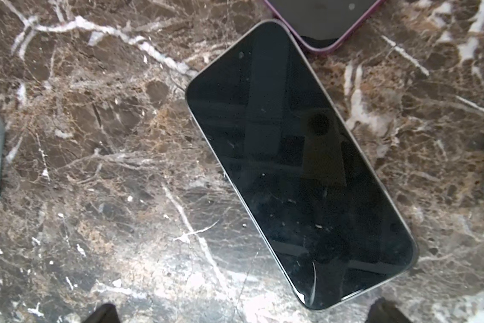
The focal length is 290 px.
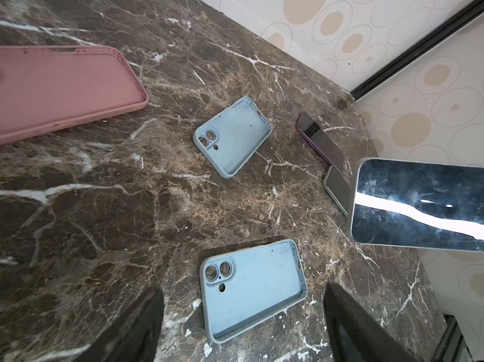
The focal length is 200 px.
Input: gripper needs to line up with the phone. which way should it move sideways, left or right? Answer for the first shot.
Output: right
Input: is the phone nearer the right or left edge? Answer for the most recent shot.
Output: right
